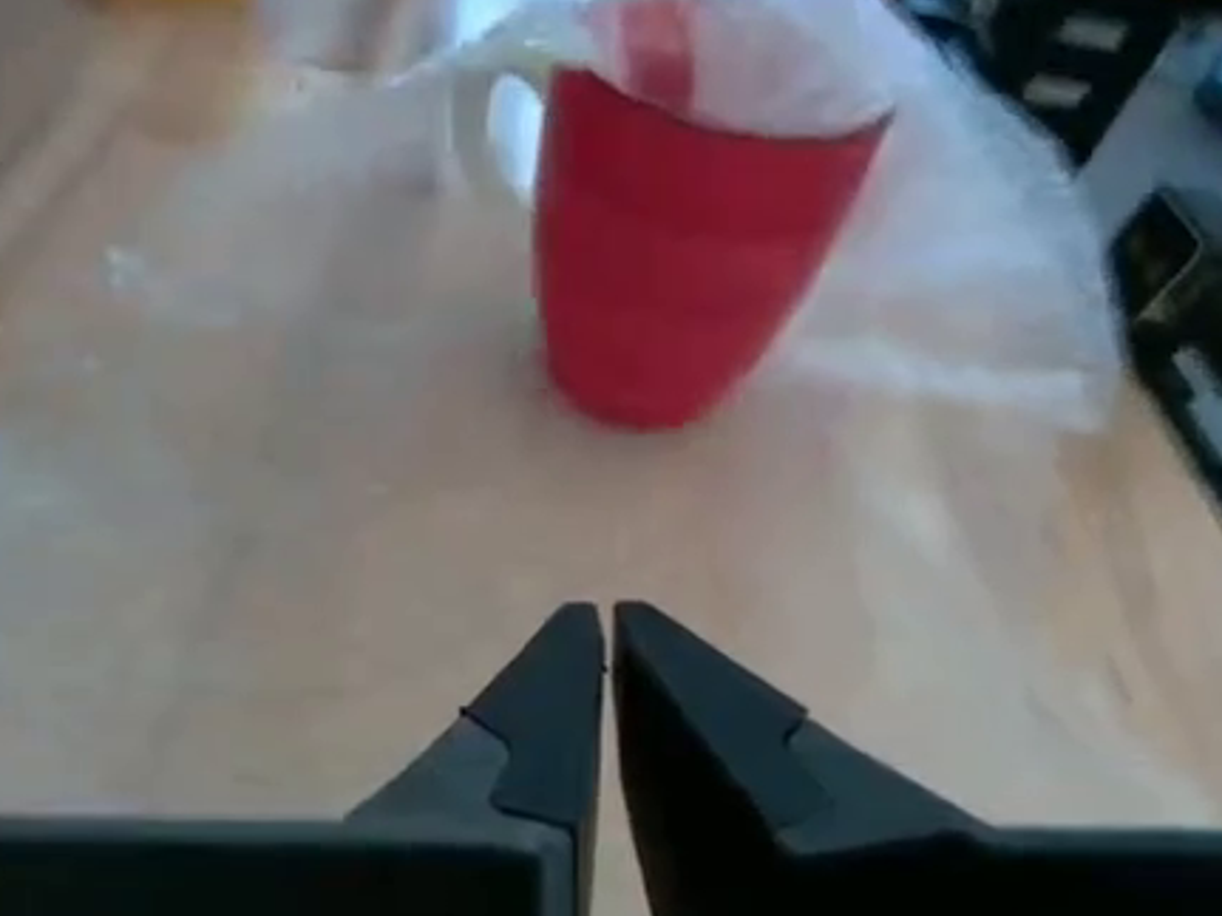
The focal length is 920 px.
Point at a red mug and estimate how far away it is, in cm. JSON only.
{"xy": [687, 211], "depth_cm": 22.6}
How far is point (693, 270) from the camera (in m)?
0.239
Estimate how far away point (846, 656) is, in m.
0.247
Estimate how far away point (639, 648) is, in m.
0.093
